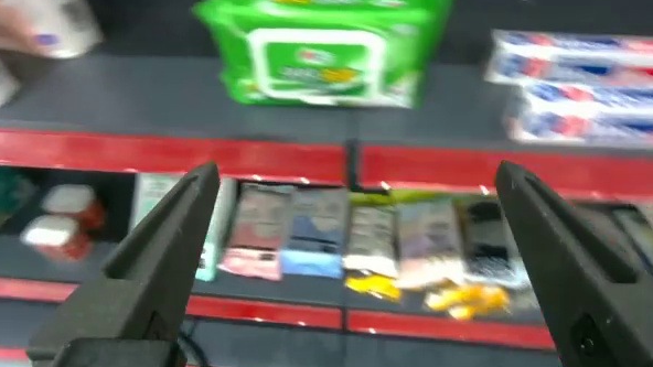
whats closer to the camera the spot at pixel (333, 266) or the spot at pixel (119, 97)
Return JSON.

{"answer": "spot at pixel (119, 97)"}

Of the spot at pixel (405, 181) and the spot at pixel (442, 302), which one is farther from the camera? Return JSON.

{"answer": "spot at pixel (442, 302)"}

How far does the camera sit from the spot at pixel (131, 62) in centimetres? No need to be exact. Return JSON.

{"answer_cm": 45}

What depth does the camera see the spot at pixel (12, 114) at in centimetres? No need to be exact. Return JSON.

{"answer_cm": 39}

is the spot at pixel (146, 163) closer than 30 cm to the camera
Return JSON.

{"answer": false}

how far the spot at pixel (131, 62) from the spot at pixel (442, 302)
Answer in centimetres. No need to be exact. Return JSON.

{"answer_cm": 59}

